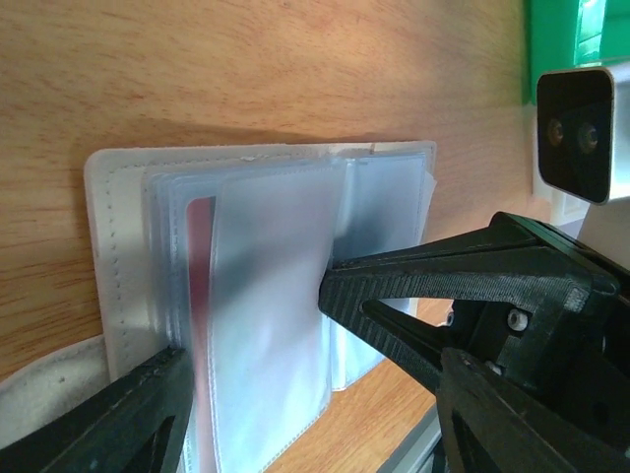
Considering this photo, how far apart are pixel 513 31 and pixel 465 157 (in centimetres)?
9.7

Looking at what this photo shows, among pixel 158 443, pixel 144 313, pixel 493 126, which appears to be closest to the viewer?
pixel 158 443

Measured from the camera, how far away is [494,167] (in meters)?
0.286

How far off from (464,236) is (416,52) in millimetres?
83

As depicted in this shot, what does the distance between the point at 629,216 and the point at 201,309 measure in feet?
0.474

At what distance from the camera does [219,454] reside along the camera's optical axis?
11.4cm

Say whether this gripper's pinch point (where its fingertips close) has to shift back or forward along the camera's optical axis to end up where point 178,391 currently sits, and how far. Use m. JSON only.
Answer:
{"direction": "back", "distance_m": 0.020}

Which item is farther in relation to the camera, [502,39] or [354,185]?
[502,39]

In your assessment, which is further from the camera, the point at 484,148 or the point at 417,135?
the point at 484,148

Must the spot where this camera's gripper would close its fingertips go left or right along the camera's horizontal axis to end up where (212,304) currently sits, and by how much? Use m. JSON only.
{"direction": "left", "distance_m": 0.026}

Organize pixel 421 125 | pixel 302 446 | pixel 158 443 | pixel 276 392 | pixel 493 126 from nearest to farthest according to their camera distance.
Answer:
pixel 158 443
pixel 276 392
pixel 302 446
pixel 421 125
pixel 493 126

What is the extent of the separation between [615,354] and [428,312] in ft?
0.467

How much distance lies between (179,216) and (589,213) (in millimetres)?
154

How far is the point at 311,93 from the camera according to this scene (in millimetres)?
123

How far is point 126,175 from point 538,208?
1.568ft

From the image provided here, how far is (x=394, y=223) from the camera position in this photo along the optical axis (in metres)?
0.170

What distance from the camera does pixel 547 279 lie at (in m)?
0.112

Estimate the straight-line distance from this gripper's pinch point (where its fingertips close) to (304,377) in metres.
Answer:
0.050

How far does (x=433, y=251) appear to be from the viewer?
0.448ft

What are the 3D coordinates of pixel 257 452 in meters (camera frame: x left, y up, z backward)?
(0.018, -0.073, -0.128)

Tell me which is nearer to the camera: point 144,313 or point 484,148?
point 144,313

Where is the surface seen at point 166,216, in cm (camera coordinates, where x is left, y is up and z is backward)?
(3.2, 0.4, -8.5)

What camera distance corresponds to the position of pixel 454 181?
0.230 metres

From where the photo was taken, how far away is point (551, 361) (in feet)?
0.378

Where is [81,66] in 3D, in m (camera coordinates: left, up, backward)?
(0.044, 0.032, -0.074)

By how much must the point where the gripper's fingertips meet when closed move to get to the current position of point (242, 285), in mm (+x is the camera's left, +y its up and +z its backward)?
(20, 20, -11)

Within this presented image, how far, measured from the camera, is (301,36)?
0.115 m
